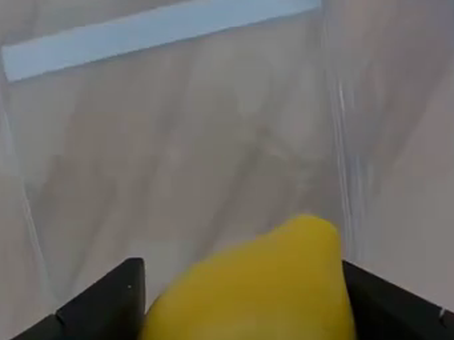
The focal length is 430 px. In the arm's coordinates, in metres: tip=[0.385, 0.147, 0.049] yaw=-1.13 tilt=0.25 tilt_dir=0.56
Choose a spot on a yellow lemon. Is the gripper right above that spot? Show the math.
Yellow lemon: at (245, 328)
Spot straight below the gripper: (234, 281)
Gap right in the picture ≈ 0.000 m
Gap up in the picture ≈ 0.002 m
Picture right, in the arm's axes = (cos(yaw), sin(yaw)) = (cos(-1.13), sin(-1.13)) = (0.427, -0.904)
Picture up, in the arm's axes = (-sin(yaw), cos(yaw)) = (0.904, 0.427)
Move = gap right × picture right + gap up × picture up = 0.000 × (0.427, -0.904) + 0.002 × (0.904, 0.427) = (0.002, 0.001) m
Goal = tip + move = (0.385, 0.147) + (0.002, 0.001) = (0.387, 0.148) m
Distance to move = √(0.002² + 0.001²) = 0.002 m
Lined up (within 0.02 m)? 0.002 < 0.02, so yes
